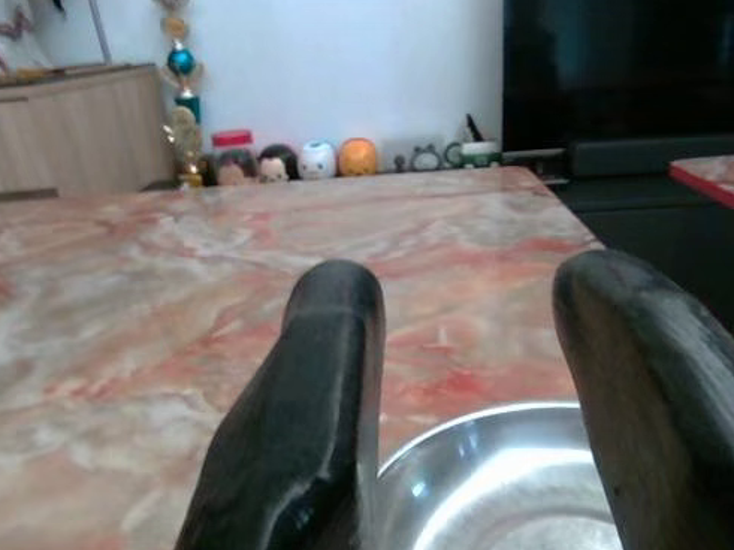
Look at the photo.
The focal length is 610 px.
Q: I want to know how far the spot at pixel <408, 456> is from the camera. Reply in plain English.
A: Looks like 0.279 meters.
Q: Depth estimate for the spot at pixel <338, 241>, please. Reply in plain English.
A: Close to 0.672 meters.
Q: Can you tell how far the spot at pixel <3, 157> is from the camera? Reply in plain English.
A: Depth: 1.082 meters.
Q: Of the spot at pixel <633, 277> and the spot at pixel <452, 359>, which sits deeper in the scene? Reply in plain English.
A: I'd go with the spot at pixel <452, 359>.
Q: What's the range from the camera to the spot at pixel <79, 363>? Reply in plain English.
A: 0.459 meters, roughly.
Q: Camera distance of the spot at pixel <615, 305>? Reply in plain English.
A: The depth is 0.076 meters.
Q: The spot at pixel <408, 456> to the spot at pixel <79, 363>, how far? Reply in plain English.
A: Best guess: 0.295 meters.
